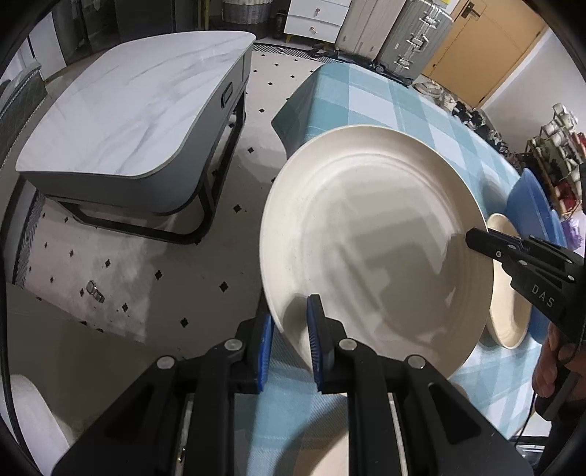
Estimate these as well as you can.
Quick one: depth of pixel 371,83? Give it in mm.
286
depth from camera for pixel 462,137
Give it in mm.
311
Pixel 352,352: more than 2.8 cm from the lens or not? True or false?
true
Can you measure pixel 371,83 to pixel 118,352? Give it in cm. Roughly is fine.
86
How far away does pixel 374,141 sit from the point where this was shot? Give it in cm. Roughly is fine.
15
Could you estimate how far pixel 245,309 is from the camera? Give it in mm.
551
